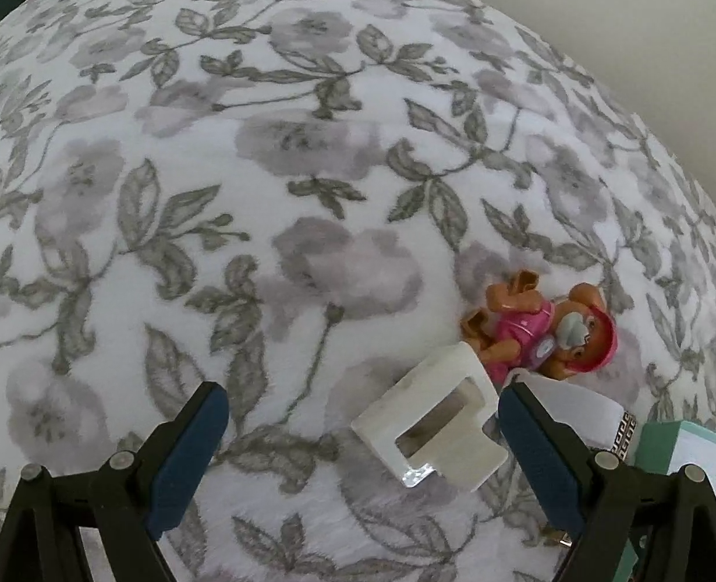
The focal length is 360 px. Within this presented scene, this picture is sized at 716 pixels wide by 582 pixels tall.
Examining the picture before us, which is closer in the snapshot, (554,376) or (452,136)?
(554,376)

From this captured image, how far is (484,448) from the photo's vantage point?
12.3cm

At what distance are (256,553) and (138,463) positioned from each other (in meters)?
0.086

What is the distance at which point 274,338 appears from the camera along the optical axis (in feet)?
0.478

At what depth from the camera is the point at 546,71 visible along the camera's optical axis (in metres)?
0.241

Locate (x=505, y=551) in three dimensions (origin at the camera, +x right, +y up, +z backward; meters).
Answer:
(0.073, -0.130, -0.131)

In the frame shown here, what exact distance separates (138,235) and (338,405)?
0.122 metres

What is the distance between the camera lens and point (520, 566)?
0.425 feet

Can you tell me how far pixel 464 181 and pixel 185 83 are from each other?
0.593 feet

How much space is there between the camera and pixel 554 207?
19.0 cm

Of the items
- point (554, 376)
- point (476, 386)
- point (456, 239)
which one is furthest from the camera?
point (456, 239)

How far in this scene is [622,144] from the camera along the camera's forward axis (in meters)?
0.233

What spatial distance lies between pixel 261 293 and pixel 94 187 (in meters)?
0.115

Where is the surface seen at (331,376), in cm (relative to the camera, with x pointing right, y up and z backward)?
(-1.1, -3.5, -14.5)

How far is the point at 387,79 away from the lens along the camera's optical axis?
0.200 metres

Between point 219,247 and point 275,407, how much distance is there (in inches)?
2.91

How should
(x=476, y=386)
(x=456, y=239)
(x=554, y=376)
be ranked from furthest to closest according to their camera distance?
1. (x=456, y=239)
2. (x=554, y=376)
3. (x=476, y=386)

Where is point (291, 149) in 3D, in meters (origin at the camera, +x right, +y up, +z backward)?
(-0.034, 0.072, -0.171)

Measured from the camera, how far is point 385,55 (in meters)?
0.208

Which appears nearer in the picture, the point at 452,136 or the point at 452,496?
the point at 452,496

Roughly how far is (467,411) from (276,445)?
0.251 feet

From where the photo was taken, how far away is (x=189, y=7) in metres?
0.204

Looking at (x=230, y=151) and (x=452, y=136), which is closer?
(x=230, y=151)
